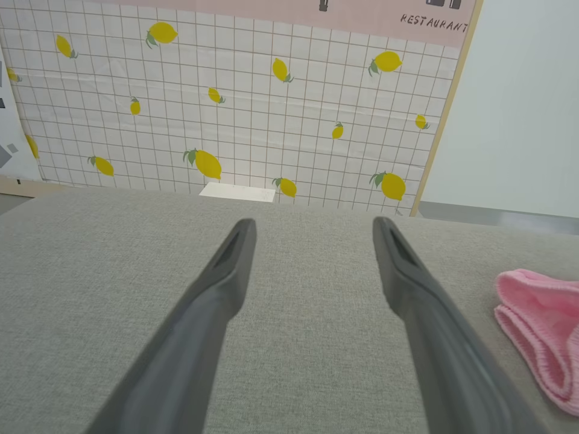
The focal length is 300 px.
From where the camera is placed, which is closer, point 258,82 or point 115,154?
point 258,82

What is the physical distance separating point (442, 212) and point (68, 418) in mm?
1207

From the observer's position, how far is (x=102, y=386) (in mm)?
195

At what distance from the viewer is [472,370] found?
0.056 m

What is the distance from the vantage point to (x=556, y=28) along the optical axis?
779mm

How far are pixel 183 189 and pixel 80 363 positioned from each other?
820mm

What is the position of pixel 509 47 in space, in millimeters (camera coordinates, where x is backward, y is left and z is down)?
(-817, -667, -514)

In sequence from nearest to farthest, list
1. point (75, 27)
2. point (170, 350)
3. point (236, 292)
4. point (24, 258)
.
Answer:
1. point (170, 350)
2. point (236, 292)
3. point (24, 258)
4. point (75, 27)

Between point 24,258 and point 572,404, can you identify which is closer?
point 572,404

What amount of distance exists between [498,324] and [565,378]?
0.065 meters

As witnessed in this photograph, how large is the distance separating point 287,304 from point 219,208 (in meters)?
0.196

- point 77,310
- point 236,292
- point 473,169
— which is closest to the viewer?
point 236,292

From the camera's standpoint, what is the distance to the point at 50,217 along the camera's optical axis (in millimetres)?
367

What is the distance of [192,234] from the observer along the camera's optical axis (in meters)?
0.343

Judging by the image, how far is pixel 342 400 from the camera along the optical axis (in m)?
0.197

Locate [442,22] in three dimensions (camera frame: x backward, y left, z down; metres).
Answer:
(-0.688, -0.384, -0.490)

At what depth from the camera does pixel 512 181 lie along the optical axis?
1038mm

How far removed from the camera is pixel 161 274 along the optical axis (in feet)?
0.933

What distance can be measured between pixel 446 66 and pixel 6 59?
48.13 inches

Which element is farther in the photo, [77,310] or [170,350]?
[77,310]

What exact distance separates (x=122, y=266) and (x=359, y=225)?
282mm

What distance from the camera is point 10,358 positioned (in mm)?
205

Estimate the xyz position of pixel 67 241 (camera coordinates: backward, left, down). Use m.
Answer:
(-0.322, 0.240, 0.026)
